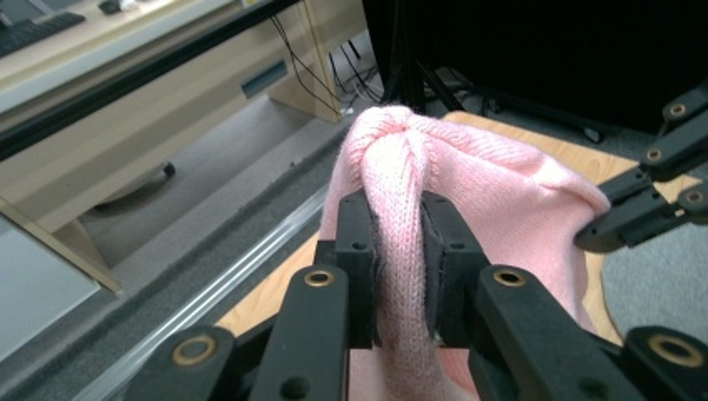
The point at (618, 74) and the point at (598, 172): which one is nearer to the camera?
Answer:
point at (598, 172)
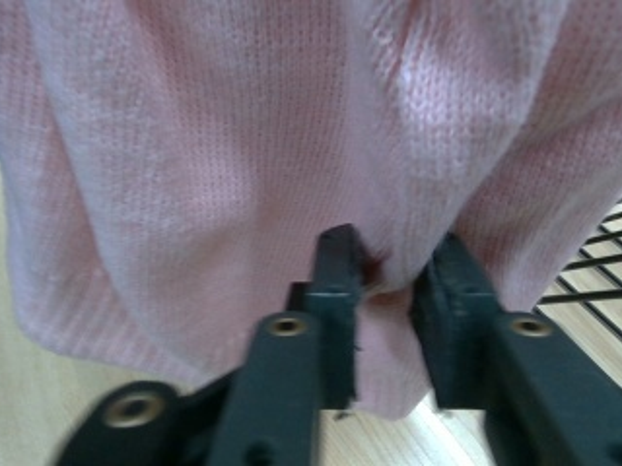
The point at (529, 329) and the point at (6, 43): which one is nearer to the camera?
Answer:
point at (529, 329)
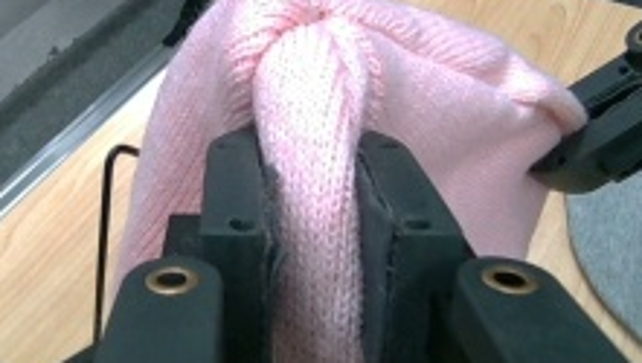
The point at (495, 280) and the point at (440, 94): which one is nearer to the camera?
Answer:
point at (495, 280)
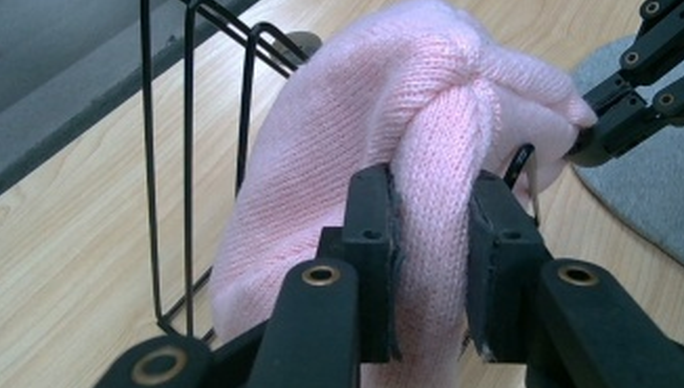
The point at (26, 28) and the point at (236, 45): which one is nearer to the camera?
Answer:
point at (236, 45)
